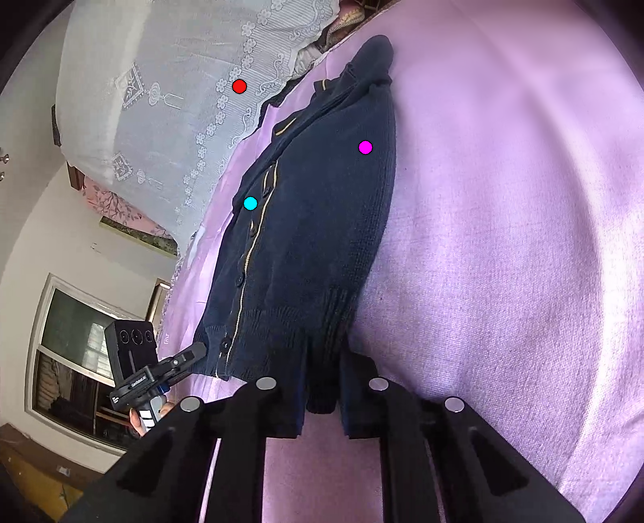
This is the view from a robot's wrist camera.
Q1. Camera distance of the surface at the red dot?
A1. The depth is 22.1 in.

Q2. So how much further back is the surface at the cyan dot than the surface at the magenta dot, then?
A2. Looks like 7.2 in.

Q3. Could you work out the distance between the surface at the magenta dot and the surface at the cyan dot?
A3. That's roughly 9.0 in.

